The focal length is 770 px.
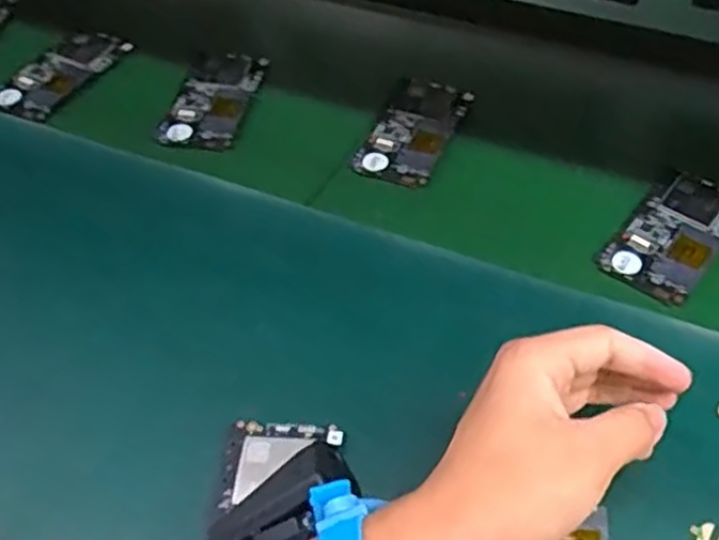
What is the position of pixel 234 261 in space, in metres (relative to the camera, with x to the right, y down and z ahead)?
(-0.085, -0.006, 0.539)

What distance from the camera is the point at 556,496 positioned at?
0.303 meters

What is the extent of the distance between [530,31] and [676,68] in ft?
0.476

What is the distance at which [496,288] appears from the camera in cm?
49.3

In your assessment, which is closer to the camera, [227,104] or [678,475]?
[678,475]

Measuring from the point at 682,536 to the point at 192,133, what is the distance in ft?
1.528

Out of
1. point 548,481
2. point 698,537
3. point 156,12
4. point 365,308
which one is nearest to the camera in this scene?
point 548,481

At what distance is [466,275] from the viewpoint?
0.504 m

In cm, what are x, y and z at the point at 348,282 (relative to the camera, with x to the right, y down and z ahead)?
(-0.7, 0.9, 52.6)

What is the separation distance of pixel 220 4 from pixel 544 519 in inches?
27.89

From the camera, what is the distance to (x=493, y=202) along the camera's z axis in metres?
0.580

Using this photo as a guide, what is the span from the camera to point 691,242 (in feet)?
1.738

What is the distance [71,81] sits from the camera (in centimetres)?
67.9

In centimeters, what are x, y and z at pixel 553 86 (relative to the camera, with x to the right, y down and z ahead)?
(18.6, -17.6, 72.5)

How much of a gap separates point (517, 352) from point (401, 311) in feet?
0.606

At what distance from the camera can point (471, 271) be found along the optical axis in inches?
19.77

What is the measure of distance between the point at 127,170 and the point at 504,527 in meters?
0.380

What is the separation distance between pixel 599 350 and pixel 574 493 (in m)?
0.075

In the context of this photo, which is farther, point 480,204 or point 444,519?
point 480,204

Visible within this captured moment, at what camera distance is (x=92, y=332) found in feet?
1.783

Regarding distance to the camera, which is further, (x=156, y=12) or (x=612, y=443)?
(x=156, y=12)

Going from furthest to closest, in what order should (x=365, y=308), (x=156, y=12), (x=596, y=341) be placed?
(x=156, y=12), (x=365, y=308), (x=596, y=341)

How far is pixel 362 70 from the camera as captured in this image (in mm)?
1037
